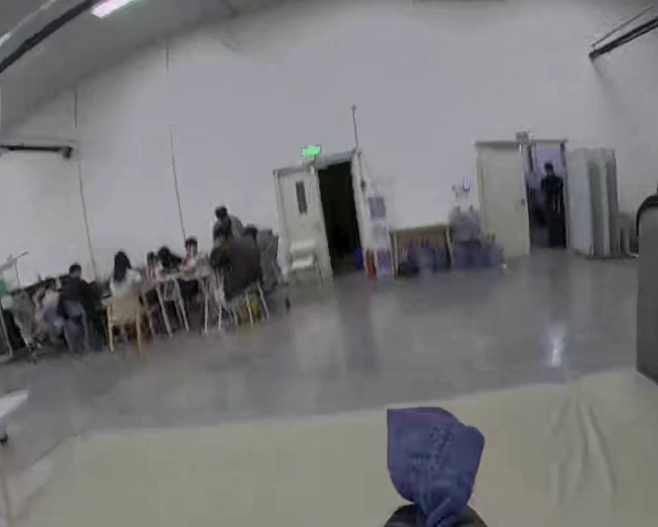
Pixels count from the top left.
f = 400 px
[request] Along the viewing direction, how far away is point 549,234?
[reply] 674 cm.
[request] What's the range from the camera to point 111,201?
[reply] 764 cm.
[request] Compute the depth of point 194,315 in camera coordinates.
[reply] 573 cm.
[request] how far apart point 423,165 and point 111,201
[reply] 618 cm.
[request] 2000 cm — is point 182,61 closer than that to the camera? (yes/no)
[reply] Yes.
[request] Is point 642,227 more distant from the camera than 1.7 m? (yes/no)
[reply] No.
